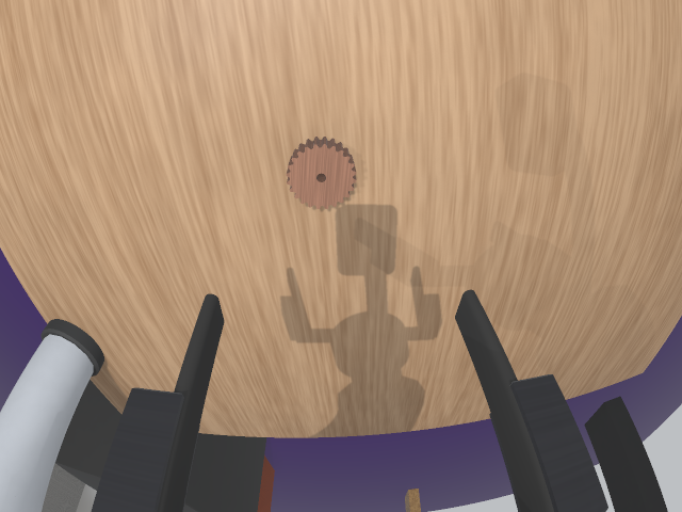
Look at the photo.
Question: What distance is the gear at (x=321, y=163) from the camera at? No need to be exact. Answer in a sentence.
Answer: The camera depth at the gear at (x=321, y=163) is 0.20 m.

Question: Tell me the distance from the viewpoint to the spot at pixel (x=76, y=211). No need to be exact. Answer in a sentence.
Answer: Looking through the camera, the spot at pixel (x=76, y=211) is about 0.22 m away.

Question: The spot at pixel (x=190, y=148) — depth? No need to be exact. Answer in a sentence.
Answer: The depth of the spot at pixel (x=190, y=148) is 0.20 m.

Question: Looking at this photo, what's the depth of the spot at pixel (x=66, y=175)? No need to be exact. Answer in a sentence.
Answer: In this image, the depth of the spot at pixel (x=66, y=175) is roughly 0.20 m.

Question: Is the spot at pixel (x=248, y=53) farther from the camera than the spot at pixel (x=224, y=198), or is it the other way around? Answer in a sentence.
Answer: Of the spot at pixel (x=248, y=53) and the spot at pixel (x=224, y=198), the camera is farther from the spot at pixel (x=224, y=198).

